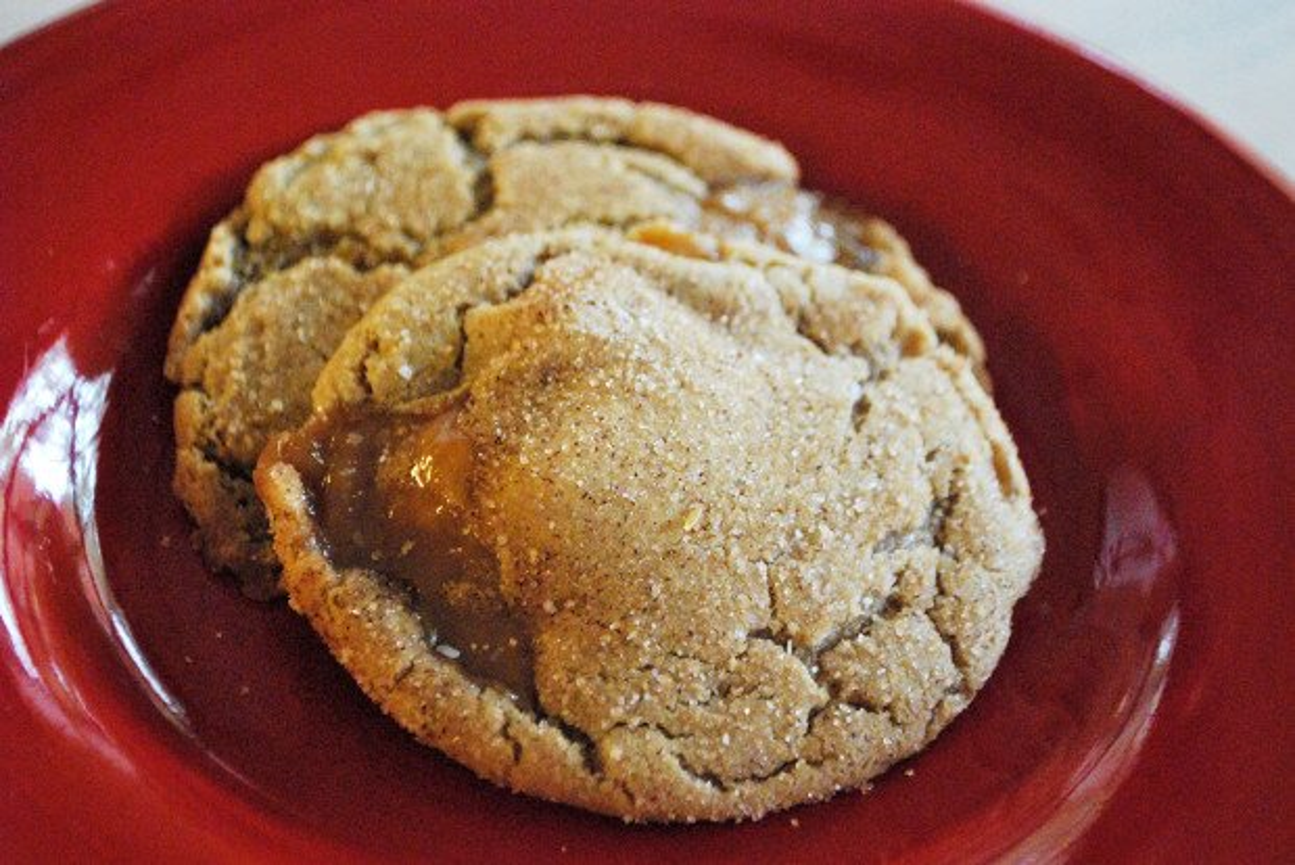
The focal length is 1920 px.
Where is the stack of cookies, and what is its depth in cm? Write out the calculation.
Location: (606, 450)
Opposite edges: (205, 262), (1001, 644)
Size in the image = sqrt((1001 - 205)^2 + (644 - 262)^2) = 883 px
Real size: about 9.2 cm
Depth = focal length * real size / size in the image = 1920 * 9.2 / 883 = 20.0 cm
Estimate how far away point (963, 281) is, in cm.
23.6
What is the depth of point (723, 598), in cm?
19.2
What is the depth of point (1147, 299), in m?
0.226
